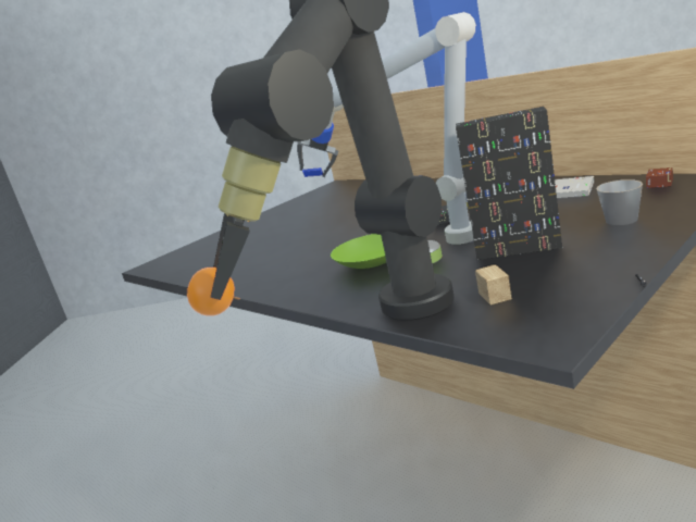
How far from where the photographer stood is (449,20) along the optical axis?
121.7 centimetres

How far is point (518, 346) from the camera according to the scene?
0.940 meters

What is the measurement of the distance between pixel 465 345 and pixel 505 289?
6.52 inches

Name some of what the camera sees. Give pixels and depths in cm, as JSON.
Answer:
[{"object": "cup", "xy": [620, 202], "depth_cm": 128.7}, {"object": "bowl", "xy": [360, 252], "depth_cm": 150.4}, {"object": "box", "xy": [510, 183], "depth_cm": 123.6}, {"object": "block", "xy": [493, 285], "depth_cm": 108.1}]

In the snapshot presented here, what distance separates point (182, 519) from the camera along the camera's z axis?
216.2cm

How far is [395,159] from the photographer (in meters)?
1.029

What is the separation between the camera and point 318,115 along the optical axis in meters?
0.762

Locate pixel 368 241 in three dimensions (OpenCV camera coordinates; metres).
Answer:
(0.051, -0.048, 1.522)

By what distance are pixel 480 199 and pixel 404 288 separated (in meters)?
0.286

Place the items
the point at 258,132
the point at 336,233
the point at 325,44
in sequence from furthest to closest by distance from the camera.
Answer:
1. the point at 336,233
2. the point at 325,44
3. the point at 258,132

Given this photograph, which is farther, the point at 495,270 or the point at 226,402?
the point at 226,402

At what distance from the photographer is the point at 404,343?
1068mm

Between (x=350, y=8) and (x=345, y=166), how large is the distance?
1.498 meters

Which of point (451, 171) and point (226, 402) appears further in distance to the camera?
point (226, 402)

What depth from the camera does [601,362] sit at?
6.350 ft

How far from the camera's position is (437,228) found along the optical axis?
5.159 ft

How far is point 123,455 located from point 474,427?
1523 mm

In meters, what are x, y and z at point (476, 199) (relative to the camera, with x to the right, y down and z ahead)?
(0.270, -0.129, 1.260)
